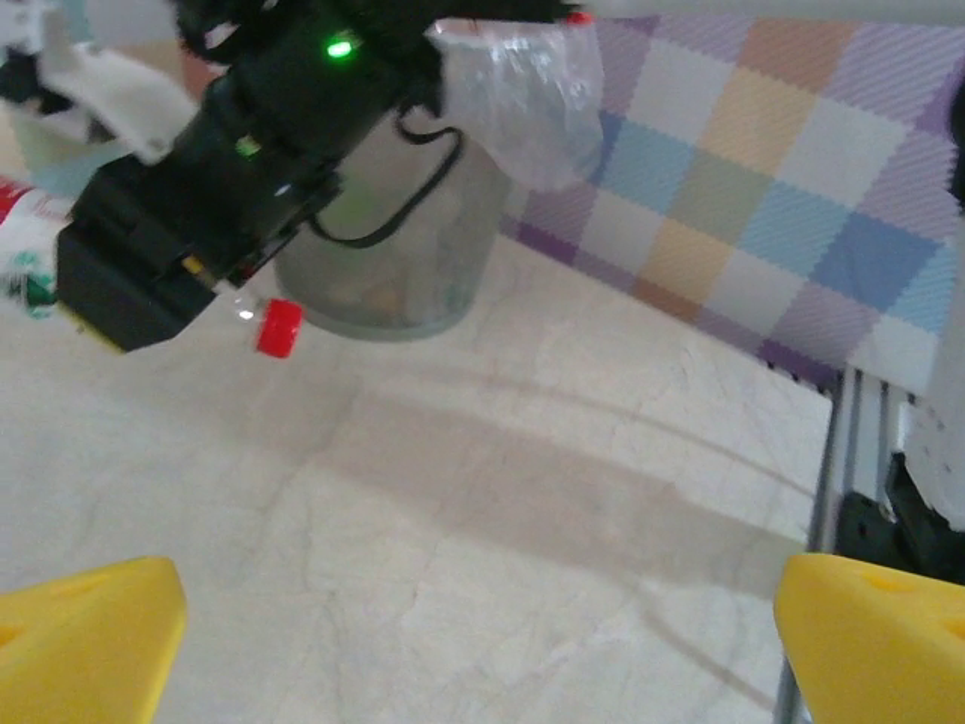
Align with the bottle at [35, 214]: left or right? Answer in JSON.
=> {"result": "left"}
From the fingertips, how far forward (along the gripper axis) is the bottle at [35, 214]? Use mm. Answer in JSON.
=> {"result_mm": 214}
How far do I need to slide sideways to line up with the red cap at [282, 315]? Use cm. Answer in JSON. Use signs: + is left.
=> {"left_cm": 10.3}
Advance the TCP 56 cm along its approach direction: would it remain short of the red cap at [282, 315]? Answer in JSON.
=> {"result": false}
